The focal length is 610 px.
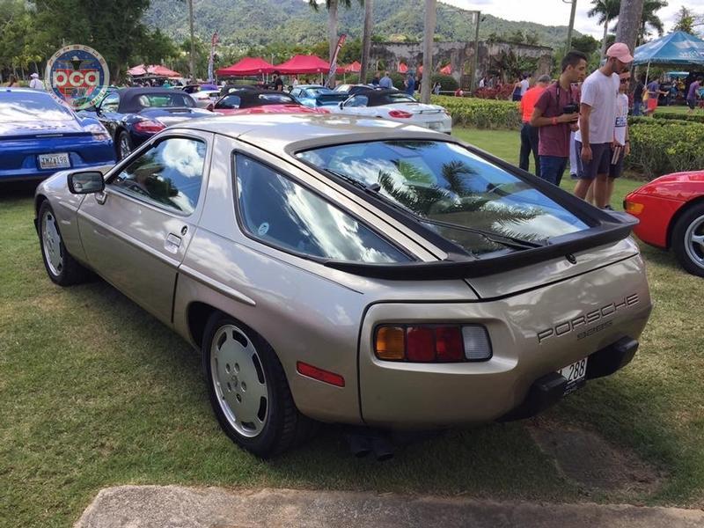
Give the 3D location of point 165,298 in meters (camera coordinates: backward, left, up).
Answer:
(-3.07, 0.93, -0.17)

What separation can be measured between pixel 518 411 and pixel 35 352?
9.38 feet

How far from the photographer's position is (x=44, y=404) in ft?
10.1

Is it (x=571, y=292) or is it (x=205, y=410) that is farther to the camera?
(x=205, y=410)

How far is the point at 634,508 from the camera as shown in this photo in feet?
7.78

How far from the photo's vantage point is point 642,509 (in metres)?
2.37

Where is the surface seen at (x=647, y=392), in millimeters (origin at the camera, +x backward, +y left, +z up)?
(-3256, -1573, -682)

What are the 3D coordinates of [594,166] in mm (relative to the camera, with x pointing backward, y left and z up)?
(-5910, -2345, 941)

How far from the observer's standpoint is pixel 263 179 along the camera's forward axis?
276 cm

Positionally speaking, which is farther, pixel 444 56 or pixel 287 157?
pixel 444 56

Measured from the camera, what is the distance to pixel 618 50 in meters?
5.64

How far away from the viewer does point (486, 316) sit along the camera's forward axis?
82.4 inches

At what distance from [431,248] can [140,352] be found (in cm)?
220

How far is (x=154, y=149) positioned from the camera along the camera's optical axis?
363 cm

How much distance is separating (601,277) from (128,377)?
2491 millimetres

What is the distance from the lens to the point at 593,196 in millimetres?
6465

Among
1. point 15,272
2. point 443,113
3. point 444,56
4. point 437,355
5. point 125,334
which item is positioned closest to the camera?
point 437,355

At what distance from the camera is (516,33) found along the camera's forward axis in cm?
7281

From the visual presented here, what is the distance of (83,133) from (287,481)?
6518 mm

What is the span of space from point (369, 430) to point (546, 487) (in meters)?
0.80

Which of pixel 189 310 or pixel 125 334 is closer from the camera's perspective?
pixel 189 310

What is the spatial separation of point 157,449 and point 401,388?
1.28m

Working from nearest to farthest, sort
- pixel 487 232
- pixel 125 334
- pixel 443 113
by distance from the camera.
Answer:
pixel 487 232
pixel 125 334
pixel 443 113
